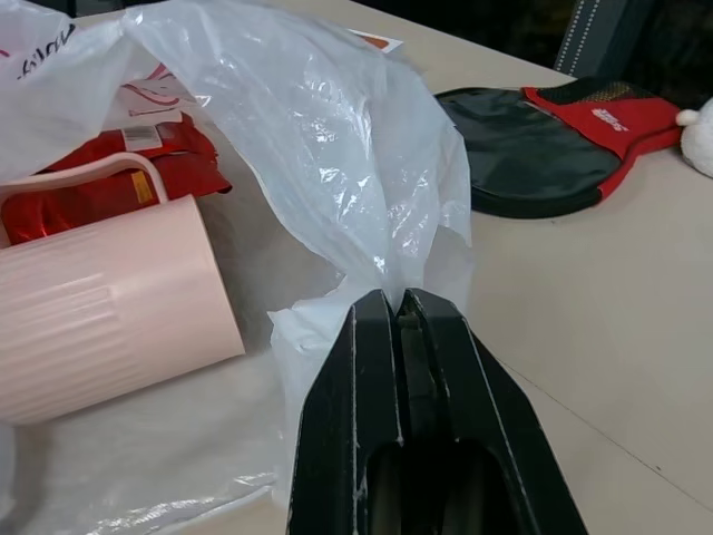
### Need to know how much deeper the ribbed pink mug at (100, 302) is than the spot at (319, 77). No need to be exact.
Looks like 2 inches.

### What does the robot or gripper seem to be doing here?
It seems to be gripping or pulling at a white plastic bag on the table.

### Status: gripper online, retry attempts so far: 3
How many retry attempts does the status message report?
The status message reports 3 retry attempts so far.

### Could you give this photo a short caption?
Gripper at a plastic bag

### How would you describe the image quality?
Slightly soft, with shiny highlights

### Need the farther of the spot at (630, 450) and the spot at (181, 128) from the camera.
The spot at (181, 128) sits farther back.

